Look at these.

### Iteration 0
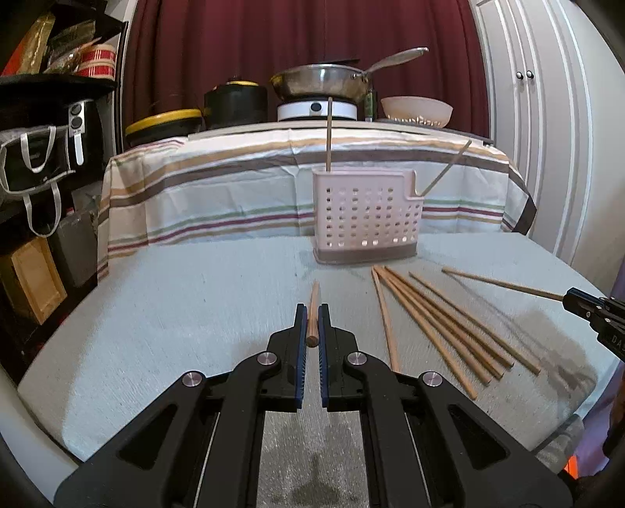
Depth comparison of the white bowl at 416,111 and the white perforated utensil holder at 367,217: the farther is the white bowl.
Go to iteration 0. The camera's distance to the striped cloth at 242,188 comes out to 22 inches.
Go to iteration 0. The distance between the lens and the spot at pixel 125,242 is 22 inches.

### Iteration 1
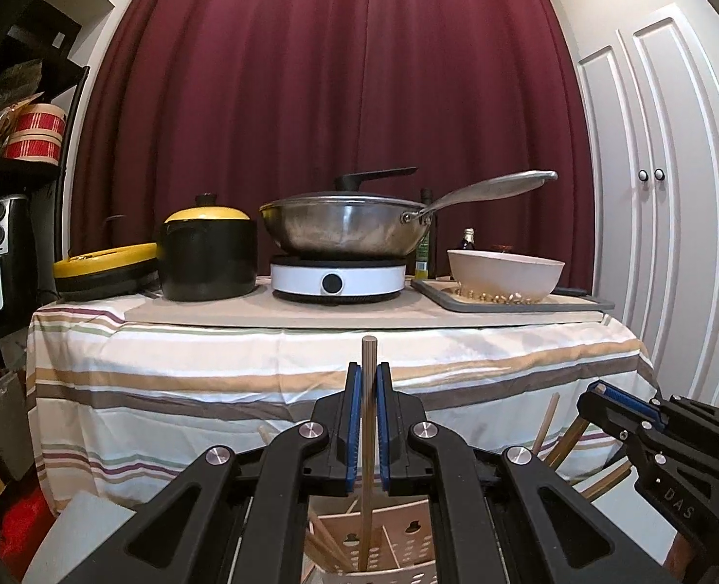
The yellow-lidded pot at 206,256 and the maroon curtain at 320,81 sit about 27 inches from each other.
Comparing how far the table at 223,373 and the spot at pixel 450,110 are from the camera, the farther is the spot at pixel 450,110.
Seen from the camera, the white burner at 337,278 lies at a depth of 17 inches.
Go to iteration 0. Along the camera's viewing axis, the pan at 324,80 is 21 inches out.
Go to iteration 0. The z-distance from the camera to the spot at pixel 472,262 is 15 inches.
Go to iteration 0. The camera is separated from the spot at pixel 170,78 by 30 inches.
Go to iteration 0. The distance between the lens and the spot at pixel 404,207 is 15 inches.
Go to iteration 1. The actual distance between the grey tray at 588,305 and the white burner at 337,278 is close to 19 inches.
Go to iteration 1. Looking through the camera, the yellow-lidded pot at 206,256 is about 19 inches away.
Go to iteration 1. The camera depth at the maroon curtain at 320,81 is 30 inches.
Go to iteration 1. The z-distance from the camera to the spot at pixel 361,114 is 30 inches.
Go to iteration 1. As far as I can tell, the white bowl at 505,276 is 17 inches from the camera.
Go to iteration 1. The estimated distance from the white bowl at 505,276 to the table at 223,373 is 17 inches.
